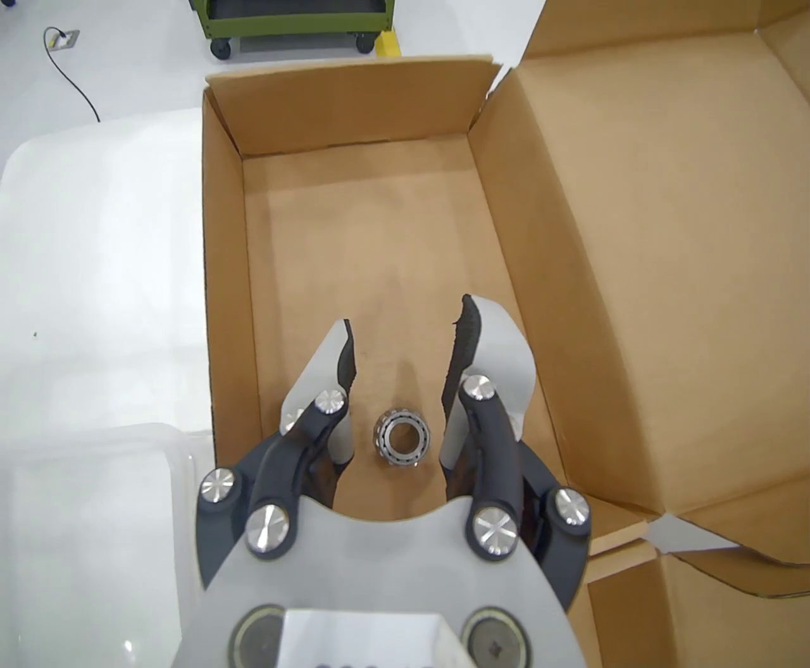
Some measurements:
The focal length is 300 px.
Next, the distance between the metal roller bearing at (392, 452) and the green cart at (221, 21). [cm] 138.8 cm
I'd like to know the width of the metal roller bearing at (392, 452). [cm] 3.5 cm
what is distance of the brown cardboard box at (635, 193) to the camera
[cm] 17.6 cm
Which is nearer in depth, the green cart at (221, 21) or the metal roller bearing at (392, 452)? the metal roller bearing
